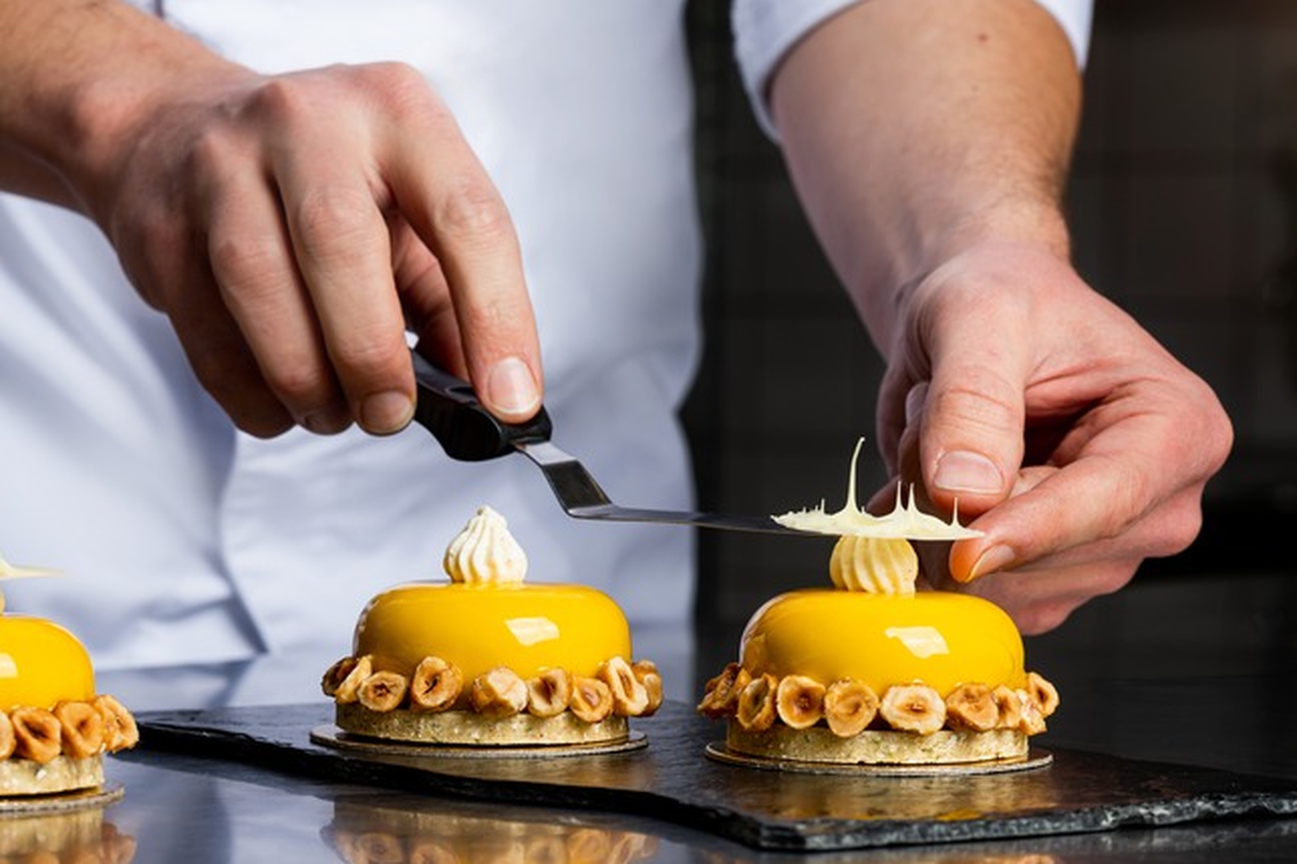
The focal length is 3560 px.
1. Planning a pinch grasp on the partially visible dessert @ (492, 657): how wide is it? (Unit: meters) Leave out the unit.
0.080
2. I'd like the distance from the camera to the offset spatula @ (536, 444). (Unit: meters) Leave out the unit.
0.929
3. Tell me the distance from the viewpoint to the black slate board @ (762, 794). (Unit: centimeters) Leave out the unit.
80.9
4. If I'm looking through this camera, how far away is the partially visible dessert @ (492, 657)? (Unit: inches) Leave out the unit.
35.6
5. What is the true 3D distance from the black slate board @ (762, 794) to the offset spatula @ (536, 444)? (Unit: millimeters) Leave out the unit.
156
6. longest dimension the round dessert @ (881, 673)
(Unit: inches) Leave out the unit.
3.3
